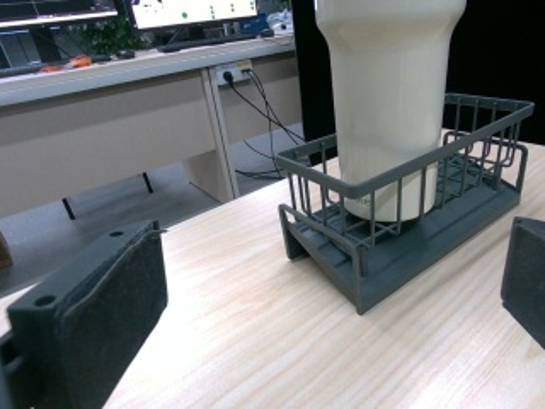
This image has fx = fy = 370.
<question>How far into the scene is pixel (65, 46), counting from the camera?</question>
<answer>172.2 centimeters</answer>
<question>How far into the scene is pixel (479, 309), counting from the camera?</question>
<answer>25.5 centimeters</answer>
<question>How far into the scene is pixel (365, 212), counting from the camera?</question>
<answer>28.6 centimeters</answer>
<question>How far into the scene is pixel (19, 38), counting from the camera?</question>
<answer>370.8 centimeters</answer>
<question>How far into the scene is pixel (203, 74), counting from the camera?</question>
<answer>152.8 centimeters</answer>
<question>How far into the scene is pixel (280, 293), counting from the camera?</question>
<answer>30.4 centimeters</answer>
